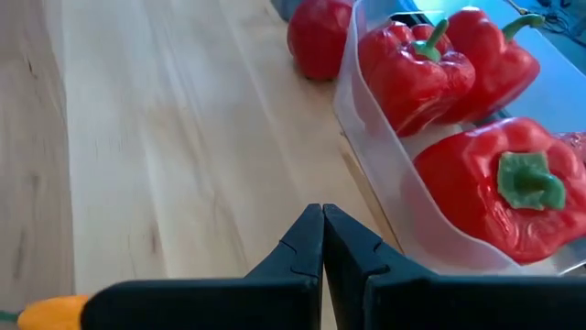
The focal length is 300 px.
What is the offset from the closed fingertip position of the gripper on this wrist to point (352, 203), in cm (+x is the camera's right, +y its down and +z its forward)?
(2.8, 0.8, 10.2)

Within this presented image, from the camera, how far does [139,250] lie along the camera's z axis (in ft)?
0.556

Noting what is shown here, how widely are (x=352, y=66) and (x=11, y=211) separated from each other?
0.725ft

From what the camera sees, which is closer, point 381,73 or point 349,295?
point 349,295

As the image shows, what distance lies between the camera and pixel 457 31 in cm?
19.9

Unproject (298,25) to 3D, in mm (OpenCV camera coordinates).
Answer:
(0, -111, 232)

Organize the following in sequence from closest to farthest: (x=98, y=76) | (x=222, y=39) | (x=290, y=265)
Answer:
1. (x=290, y=265)
2. (x=98, y=76)
3. (x=222, y=39)

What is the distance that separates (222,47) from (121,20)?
3.54 inches

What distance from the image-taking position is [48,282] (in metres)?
0.153

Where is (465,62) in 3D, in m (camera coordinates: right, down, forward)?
(0.100, -0.062, 0.176)

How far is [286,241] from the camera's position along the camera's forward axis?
0.242 feet

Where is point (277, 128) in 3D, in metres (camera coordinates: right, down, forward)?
(-0.016, -0.029, 0.231)

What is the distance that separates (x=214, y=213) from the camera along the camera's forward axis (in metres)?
0.189

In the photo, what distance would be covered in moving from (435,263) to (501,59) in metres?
0.134

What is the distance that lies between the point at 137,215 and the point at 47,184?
0.189 feet

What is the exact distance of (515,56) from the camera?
0.188 metres

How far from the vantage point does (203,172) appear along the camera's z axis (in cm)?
20.1

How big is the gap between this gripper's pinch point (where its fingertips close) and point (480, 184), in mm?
81

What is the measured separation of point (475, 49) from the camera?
0.190 m

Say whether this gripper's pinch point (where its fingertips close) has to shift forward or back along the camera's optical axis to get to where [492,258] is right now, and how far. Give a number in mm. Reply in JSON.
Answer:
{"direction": "forward", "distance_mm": 21}

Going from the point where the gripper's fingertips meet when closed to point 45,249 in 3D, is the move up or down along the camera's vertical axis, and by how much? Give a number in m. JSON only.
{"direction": "down", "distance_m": 0.027}

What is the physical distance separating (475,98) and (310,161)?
0.389 ft

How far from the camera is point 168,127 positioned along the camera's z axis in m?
0.213

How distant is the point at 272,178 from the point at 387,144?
0.081m

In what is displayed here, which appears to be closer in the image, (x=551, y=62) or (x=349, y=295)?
(x=349, y=295)

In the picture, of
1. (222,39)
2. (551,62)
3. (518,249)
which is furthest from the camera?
(222,39)

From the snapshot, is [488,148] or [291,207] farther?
[291,207]
